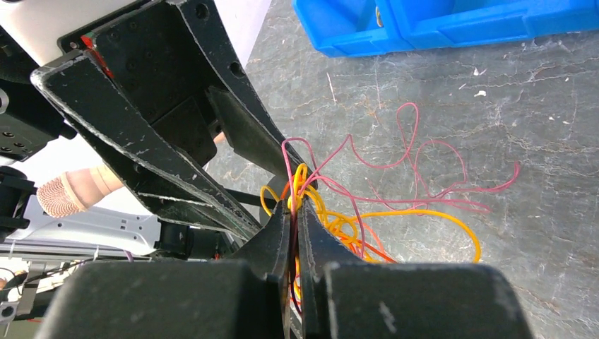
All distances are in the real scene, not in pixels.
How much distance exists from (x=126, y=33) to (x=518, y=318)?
0.16 meters

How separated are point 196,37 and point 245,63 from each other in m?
0.67

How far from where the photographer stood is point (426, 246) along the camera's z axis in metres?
0.31

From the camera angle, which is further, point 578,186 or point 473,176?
point 473,176

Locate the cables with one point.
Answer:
(353, 226)

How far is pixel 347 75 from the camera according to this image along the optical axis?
0.46m

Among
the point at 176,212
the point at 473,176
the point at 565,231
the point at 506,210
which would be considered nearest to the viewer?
the point at 176,212

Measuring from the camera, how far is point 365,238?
362mm

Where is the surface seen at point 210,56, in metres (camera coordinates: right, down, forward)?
(-0.045, -0.058, 0.157)

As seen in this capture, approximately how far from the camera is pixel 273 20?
2.326 ft

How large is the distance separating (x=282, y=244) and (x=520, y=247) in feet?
0.81

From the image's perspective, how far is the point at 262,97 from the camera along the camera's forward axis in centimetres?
66.3

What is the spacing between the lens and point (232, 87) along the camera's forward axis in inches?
6.40

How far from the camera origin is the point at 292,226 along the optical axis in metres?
0.11

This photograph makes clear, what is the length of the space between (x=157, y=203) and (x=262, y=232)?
0.12m

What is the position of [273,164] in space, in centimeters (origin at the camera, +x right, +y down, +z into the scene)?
(-1.5, -0.4, 18.6)

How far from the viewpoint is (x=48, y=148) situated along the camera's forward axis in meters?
0.70

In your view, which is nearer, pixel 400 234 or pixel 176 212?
pixel 176 212
